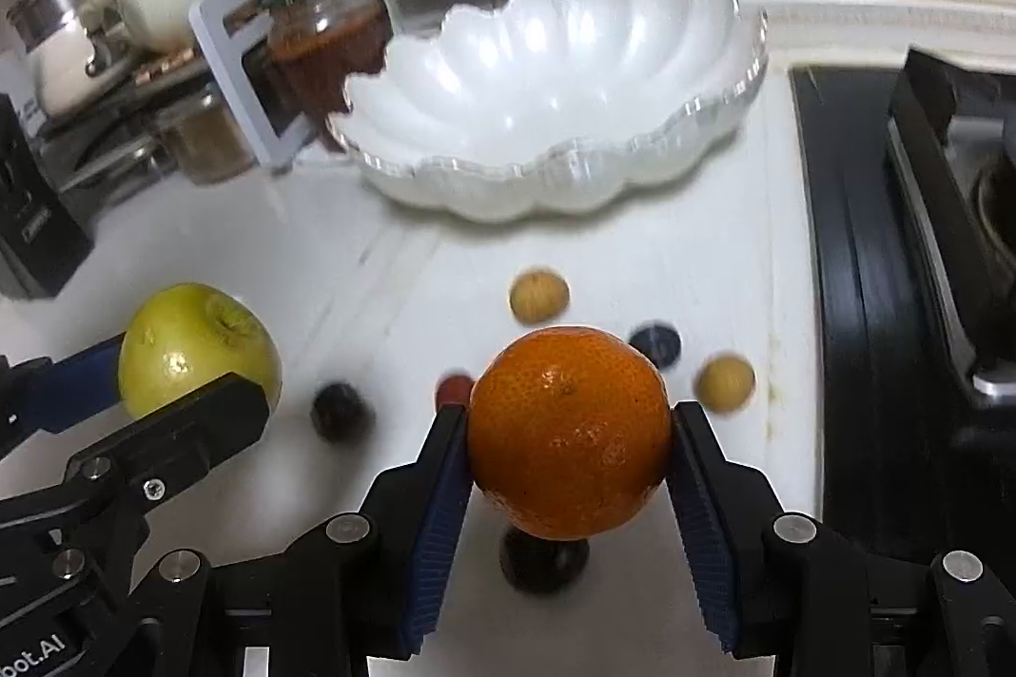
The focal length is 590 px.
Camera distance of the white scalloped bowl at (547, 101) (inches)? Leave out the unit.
17.0
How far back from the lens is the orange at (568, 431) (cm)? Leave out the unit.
10.4
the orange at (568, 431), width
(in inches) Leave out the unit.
1.6
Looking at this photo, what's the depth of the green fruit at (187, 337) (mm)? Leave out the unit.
124
